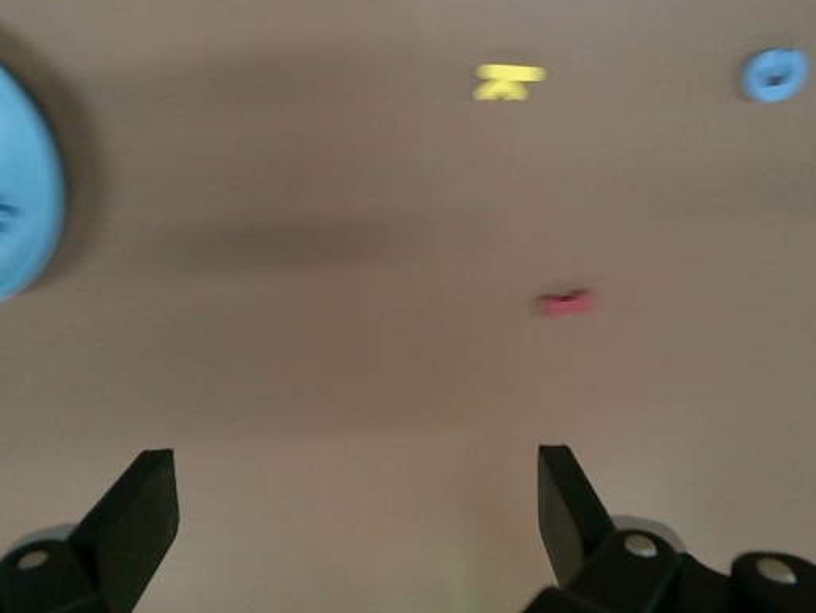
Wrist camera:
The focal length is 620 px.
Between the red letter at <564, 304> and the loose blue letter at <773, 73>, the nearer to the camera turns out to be the loose blue letter.
